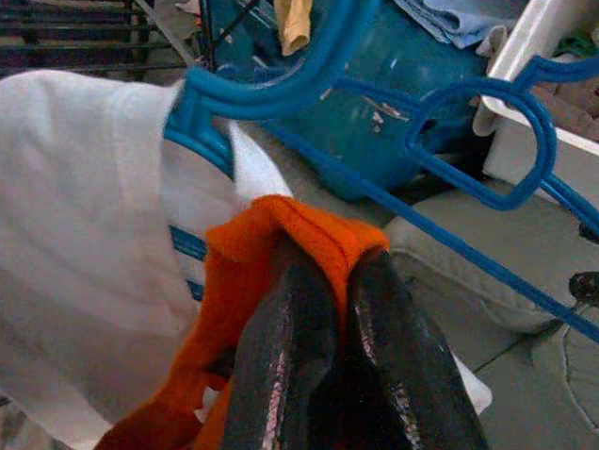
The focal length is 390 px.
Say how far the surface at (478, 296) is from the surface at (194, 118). 45.9 cm
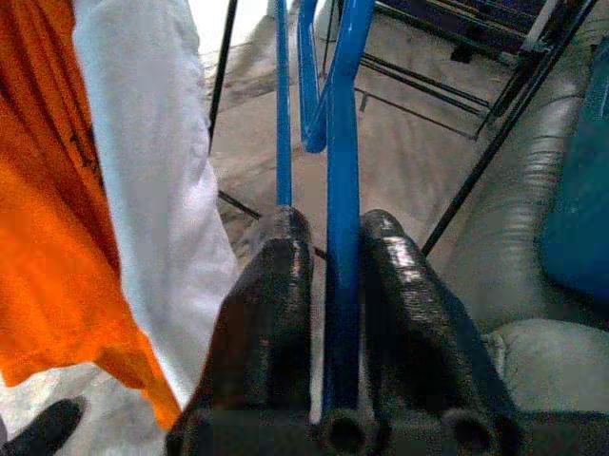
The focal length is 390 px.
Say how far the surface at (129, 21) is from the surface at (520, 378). 34.7 cm
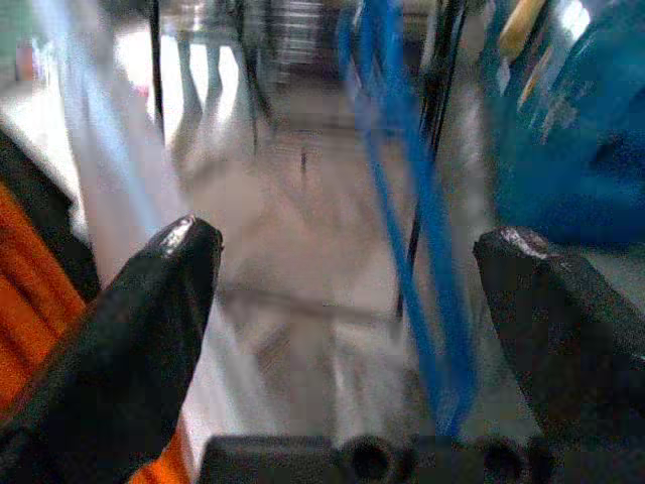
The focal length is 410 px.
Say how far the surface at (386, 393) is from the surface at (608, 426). 85.1 cm
